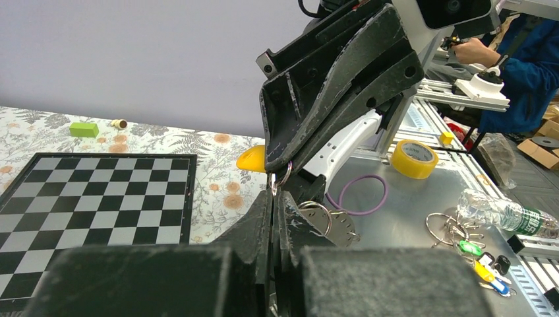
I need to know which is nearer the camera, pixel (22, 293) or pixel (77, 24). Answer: pixel (22, 293)
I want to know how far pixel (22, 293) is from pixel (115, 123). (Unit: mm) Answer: around 432 mm
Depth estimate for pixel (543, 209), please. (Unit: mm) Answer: around 1989 mm
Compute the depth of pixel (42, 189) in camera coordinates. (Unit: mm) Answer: around 501 mm
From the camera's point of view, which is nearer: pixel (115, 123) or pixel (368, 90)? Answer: pixel (368, 90)
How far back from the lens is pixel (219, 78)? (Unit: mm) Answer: around 679 mm
